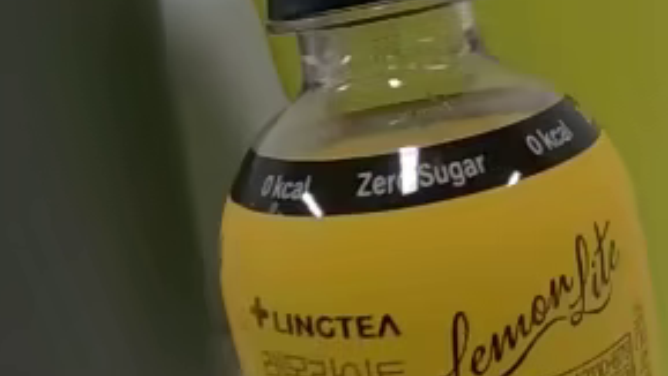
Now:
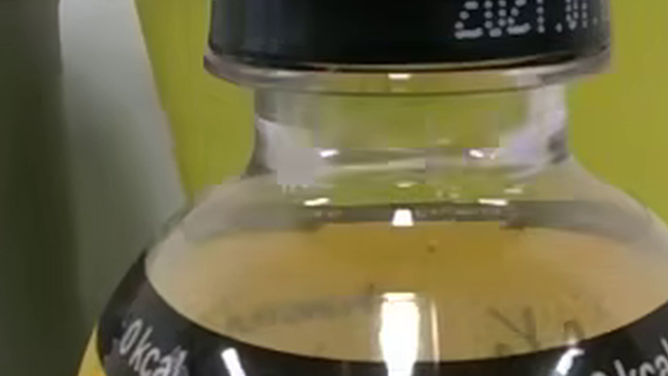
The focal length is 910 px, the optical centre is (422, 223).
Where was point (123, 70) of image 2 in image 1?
out of view
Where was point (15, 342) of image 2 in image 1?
[140, 227]
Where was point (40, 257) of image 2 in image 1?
[154, 152]
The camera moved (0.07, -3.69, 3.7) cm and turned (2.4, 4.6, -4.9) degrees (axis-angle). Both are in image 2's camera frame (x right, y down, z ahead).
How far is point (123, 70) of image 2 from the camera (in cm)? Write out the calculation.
Match in image 1: out of view, so can't triangulate
Depth by eye ≈ 41.6 cm
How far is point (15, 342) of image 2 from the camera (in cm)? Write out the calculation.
Match in image 1: (140, 227)
Lens distortion: small
With the camera's turn undone = (140, 227) rotated by (-2.4, -4.6, 4.9) degrees = (57, 238)
Shift in y = 238 - 342 = -104 px
Pixels from centre = 238 - 223 = 15 px
Depth = (focal length × move down - pixels from centre × move ahead) / shift = (910 × (-3.69) - 15 × 3.7) / (-104) = (-3357.9 - 55.5) / (-104) = -3413.4 / (-104) = 32.8 cm
